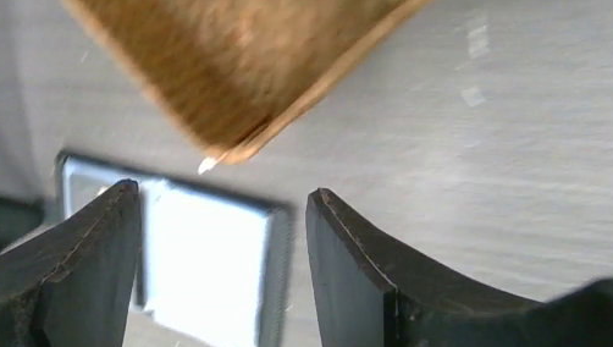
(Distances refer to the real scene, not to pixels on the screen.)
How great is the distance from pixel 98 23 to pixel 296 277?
17.5 centimetres

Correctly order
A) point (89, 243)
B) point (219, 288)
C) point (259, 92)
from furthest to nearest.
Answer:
1. point (219, 288)
2. point (259, 92)
3. point (89, 243)

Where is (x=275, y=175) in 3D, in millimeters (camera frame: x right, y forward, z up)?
(-18, 286, -1)

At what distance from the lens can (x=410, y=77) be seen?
0.814 feet

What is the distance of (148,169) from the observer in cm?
30.8

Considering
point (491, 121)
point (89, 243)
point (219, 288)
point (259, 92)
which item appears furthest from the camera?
point (219, 288)

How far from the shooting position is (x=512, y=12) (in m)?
0.23

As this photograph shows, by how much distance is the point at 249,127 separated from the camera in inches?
9.92

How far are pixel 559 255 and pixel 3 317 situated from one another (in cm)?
25.2

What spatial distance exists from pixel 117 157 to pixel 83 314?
236 millimetres

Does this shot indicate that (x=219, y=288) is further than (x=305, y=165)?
Yes

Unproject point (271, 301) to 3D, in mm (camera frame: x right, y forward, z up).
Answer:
(-21, 312, -74)

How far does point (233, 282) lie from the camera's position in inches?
12.08

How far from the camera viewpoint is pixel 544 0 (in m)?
0.22

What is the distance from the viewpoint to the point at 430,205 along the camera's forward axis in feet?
0.88

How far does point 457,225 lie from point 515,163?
0.04 metres

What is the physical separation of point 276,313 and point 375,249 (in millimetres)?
230

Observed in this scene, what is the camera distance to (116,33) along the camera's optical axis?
224 mm

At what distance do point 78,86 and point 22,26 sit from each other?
0.05m

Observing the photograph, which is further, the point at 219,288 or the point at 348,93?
the point at 219,288

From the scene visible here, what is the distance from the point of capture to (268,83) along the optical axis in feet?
0.87

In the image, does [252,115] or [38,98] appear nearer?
[252,115]

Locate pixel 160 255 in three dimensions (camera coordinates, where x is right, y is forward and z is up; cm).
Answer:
(-8.9, 31.6, -5.0)
